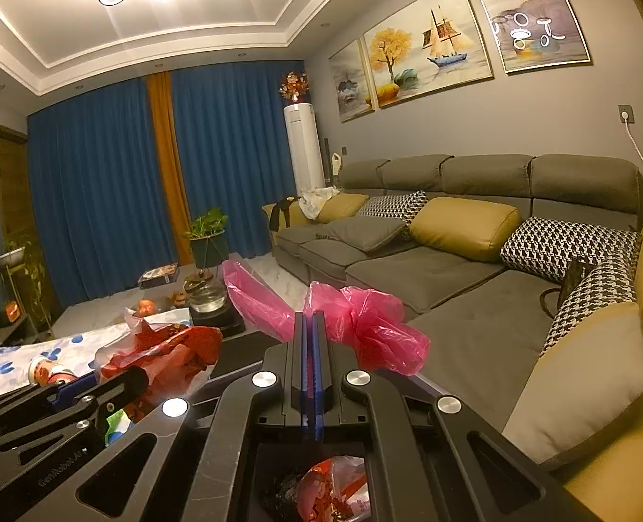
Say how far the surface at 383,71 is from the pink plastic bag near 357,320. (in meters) around 2.66 m
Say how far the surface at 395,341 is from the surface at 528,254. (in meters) around 1.22 m
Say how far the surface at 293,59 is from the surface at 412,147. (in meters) around 2.23 m
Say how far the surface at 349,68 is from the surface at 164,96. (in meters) around 2.11 m
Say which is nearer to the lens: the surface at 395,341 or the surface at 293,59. the surface at 395,341
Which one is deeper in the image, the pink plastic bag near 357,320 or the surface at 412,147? the surface at 412,147
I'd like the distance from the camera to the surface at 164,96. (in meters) around 2.62 m
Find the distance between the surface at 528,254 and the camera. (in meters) around 1.01 m
